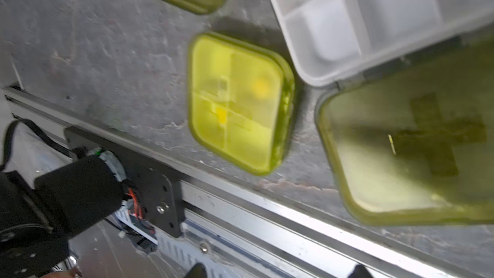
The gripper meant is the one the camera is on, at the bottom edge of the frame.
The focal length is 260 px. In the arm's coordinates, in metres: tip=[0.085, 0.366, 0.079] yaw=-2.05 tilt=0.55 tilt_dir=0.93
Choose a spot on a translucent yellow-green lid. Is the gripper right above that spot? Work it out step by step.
Translucent yellow-green lid: at (242, 83)
Spot straight below the gripper: (342, 187)
Gap right in the image ~ -0.055 m
Gap up in the image ~ 0.050 m
Image right, in the arm's axes = (cos(yaw), sin(yaw)) = (cos(-2.05), sin(-2.05)) = (-0.461, -0.887)
Image up, in the arm's axes = (-sin(yaw), cos(yaw)) = (0.887, -0.461)
Move = gap right * image right + gap up * image up = -0.055 * (-0.461, -0.887) + 0.050 * (0.887, -0.461) = (0.070, 0.026) m
Target = tip + move = (0.085, 0.366) + (0.070, 0.026) = (0.155, 0.392) m
Distance to move = sqrt(0.070**2 + 0.026**2) = 0.075 m
Lined up (within 0.02 m)? 0.075 >= 0.02, so no
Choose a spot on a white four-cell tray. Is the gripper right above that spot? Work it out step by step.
White four-cell tray: at (385, 10)
Spot straight below the gripper: (342, 187)
Gap right in the image ~ 0.011 m
Gap up in the image ~ 0.083 m
Image right, in the arm's axes = (cos(yaw), sin(yaw)) = (cos(-2.05), sin(-2.05)) = (-0.461, -0.887)
Image up, in the arm's axes = (-sin(yaw), cos(yaw)) = (0.887, -0.461)
Move = gap right * image right + gap up * image up = 0.011 * (-0.461, -0.887) + 0.083 * (0.887, -0.461) = (0.069, -0.048) m
Target = tip + move = (0.085, 0.366) + (0.069, -0.048) = (0.154, 0.318) m
Distance to move = sqrt(0.069**2 + (-0.048)**2) = 0.084 m
Lined up (within 0.02 m)? 0.084 >= 0.02, so no
